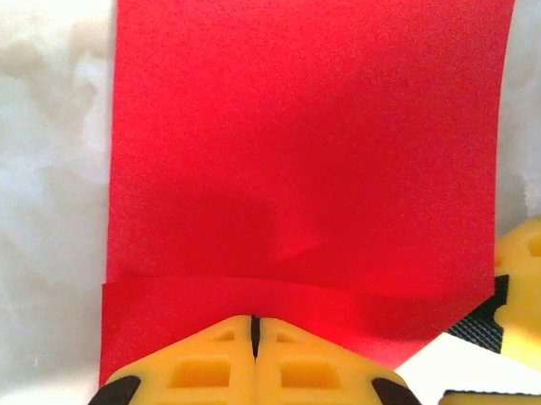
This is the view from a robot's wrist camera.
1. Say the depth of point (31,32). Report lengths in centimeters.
7.6 cm
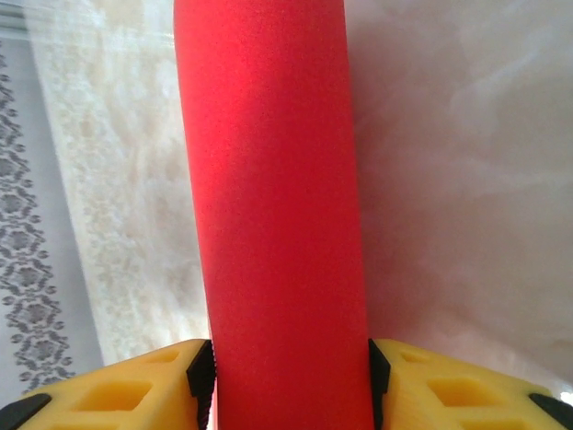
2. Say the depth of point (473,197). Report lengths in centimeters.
9.7 cm
